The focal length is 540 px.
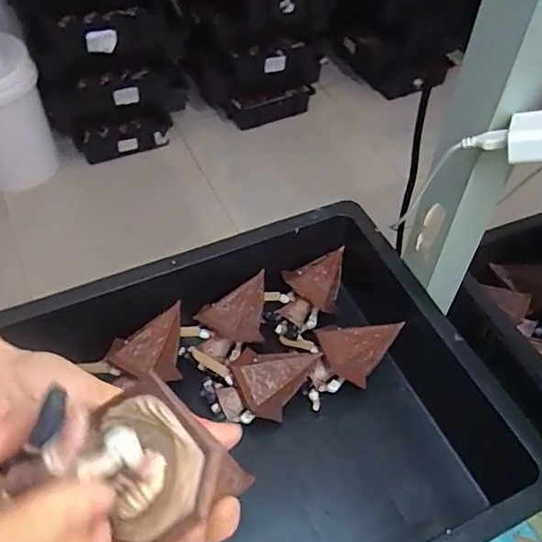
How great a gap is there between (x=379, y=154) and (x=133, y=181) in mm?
855

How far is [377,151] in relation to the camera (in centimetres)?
190.5

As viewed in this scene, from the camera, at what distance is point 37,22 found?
1504mm

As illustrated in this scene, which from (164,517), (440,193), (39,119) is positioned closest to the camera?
(164,517)

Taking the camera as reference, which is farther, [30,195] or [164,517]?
[30,195]

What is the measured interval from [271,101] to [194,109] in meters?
0.253

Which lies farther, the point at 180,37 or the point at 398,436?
the point at 180,37

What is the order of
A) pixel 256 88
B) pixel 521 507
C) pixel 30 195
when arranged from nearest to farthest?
pixel 521 507
pixel 256 88
pixel 30 195

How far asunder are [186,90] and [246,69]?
0.640 feet

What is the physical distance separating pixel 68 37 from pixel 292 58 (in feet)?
2.081

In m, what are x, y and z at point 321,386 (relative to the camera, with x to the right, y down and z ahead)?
(0.046, 0.104, 0.479)

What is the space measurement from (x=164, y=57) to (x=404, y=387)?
1.460 m

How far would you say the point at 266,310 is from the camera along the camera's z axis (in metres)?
0.520

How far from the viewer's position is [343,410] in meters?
0.476

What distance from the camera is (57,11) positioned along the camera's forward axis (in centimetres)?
156.2

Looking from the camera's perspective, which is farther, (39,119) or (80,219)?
(80,219)

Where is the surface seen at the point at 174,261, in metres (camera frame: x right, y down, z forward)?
(-0.083, -0.007, 0.479)

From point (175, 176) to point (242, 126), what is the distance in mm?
281

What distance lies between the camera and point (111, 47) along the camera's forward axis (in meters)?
1.467

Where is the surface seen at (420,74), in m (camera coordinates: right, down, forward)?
(0.534, -0.691, 1.928)

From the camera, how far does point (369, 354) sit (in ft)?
1.514

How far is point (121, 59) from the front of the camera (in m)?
1.655

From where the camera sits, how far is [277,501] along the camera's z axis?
0.426m
